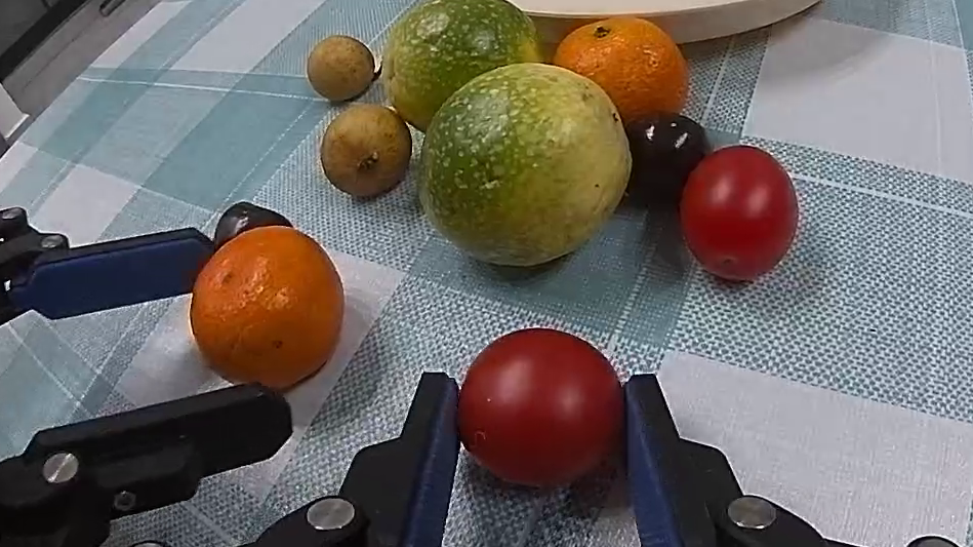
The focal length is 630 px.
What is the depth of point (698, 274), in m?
0.154
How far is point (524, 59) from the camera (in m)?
0.171
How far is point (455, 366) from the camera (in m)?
0.151
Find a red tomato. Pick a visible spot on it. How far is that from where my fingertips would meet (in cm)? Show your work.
Where the fingertips would meet: at (539, 414), depth: about 12.9 cm
Red tomato: at (538, 407), depth: about 10.8 cm
Ahead = object depth - fingertip depth = 10.8 - 12.9 = -2.1 cm
Right of the fingertips: about 0.0 cm
Down from the fingertips: about -0.7 cm
Distance = sqrt(ahead^2 + right^2 + down^2) = sqrt((-2.1)^2 + 0.0^2 + (-0.7)^2) = 2.2 cm
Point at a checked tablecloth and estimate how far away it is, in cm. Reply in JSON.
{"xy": [969, 354], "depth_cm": 12.2}
